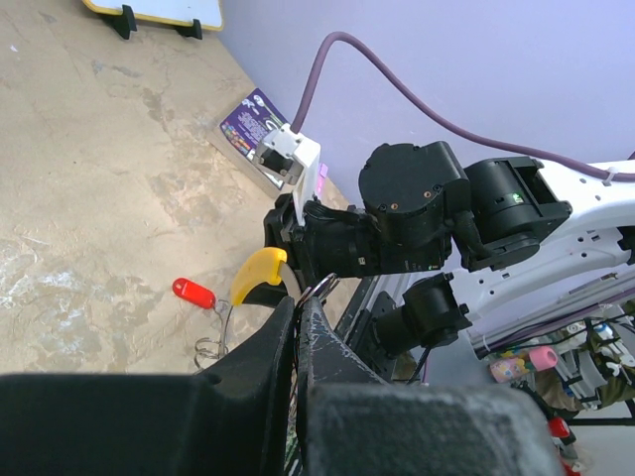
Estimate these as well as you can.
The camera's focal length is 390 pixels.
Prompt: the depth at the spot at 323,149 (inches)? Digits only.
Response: 31.8

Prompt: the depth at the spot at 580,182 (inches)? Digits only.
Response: 12.3

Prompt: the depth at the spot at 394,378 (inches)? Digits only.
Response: 22.4

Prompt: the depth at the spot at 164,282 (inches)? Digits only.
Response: 15.0

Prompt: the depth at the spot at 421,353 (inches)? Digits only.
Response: 26.0

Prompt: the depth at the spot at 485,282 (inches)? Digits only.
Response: 19.2

